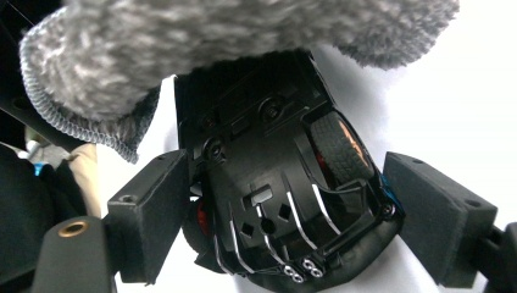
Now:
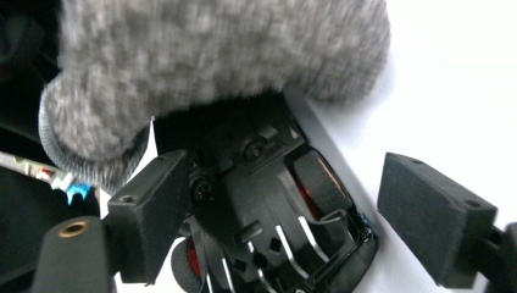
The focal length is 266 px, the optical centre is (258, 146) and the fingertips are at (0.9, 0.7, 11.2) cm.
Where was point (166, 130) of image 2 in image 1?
[184, 86]
